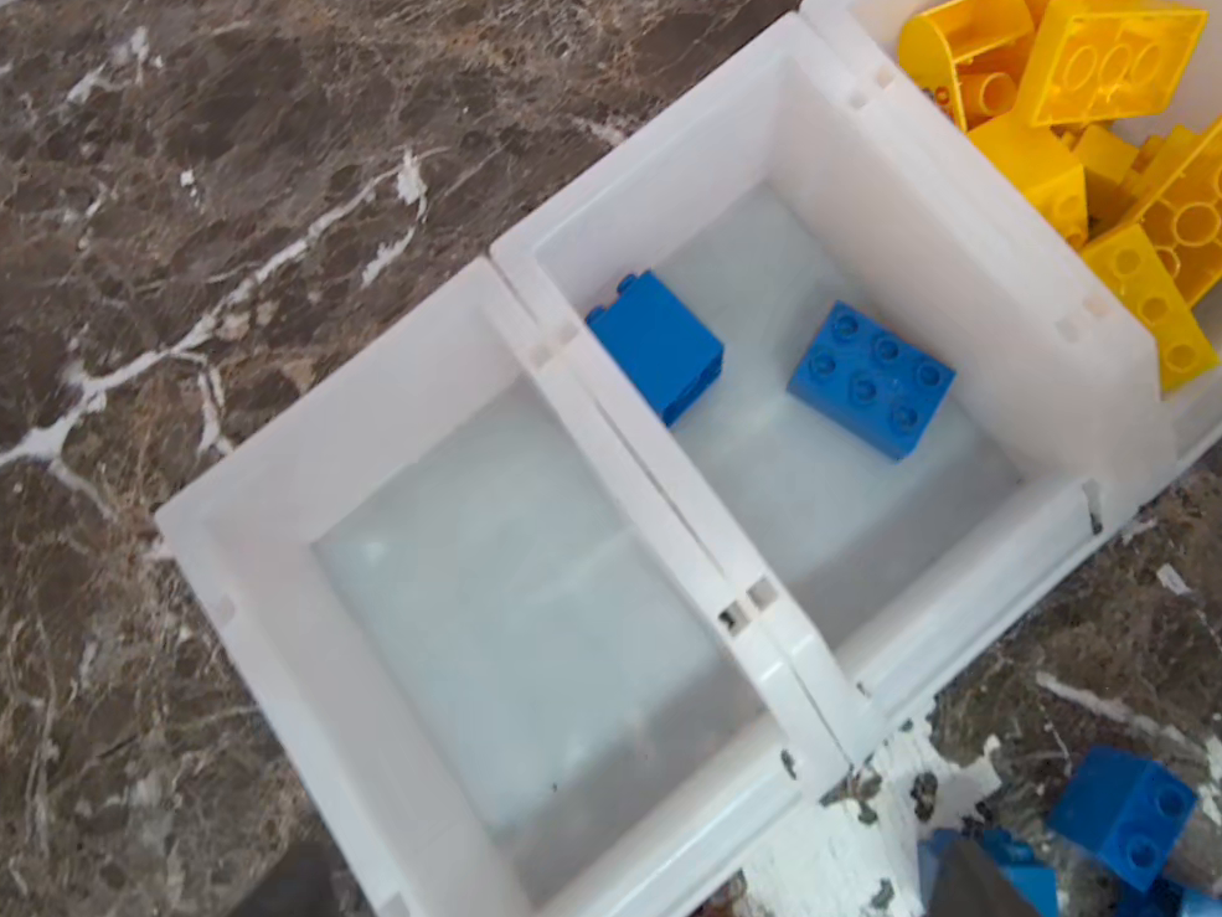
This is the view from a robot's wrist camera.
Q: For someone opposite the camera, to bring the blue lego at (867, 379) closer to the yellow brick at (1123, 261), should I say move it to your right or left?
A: left
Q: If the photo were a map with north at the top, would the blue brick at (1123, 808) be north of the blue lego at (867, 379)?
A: no
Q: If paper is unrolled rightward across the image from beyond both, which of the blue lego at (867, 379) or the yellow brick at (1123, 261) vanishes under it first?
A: the blue lego
